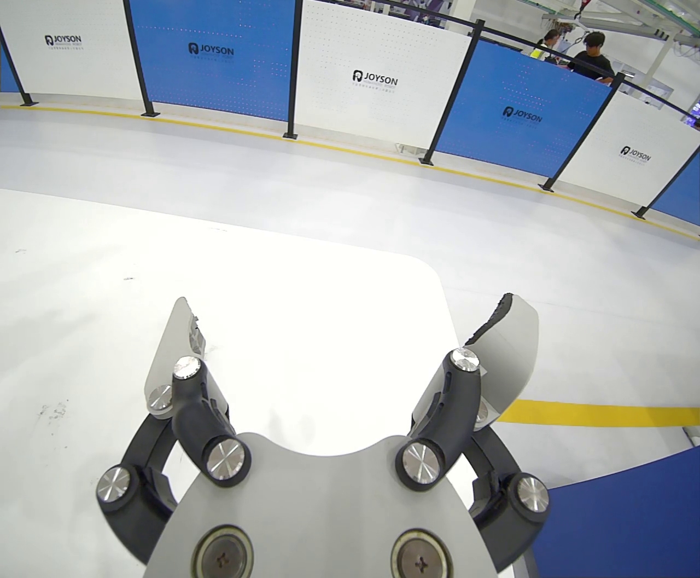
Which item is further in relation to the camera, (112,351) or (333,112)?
(333,112)

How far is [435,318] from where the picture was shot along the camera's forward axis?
0.358 metres

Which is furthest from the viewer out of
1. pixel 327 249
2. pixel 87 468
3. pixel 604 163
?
pixel 604 163

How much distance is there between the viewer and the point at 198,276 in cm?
35.4

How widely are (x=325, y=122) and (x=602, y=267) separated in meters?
2.521

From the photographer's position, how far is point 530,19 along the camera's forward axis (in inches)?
124.54

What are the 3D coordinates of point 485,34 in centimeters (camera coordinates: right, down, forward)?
(123.8, -201.5, 193.1)

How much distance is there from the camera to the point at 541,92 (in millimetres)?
2074

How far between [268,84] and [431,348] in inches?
103.29

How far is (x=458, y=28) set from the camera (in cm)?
192.8

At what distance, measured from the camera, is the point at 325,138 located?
2450mm

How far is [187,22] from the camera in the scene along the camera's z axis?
1.841m

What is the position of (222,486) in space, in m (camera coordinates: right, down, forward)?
(-0.023, 0.042, 0.054)

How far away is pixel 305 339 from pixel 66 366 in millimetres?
234

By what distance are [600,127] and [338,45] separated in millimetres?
2488

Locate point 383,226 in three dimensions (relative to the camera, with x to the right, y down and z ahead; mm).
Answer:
(311, -368, 1665)

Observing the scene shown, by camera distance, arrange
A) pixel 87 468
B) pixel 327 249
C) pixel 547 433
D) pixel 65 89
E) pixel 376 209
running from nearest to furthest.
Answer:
pixel 87 468 < pixel 327 249 < pixel 547 433 < pixel 376 209 < pixel 65 89

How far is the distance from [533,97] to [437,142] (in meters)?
0.871

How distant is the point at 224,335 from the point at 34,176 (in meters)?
2.154

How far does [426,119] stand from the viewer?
2.296 metres

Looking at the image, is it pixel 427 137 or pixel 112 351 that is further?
pixel 427 137

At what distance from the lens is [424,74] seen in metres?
2.069

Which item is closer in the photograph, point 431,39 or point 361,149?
point 431,39
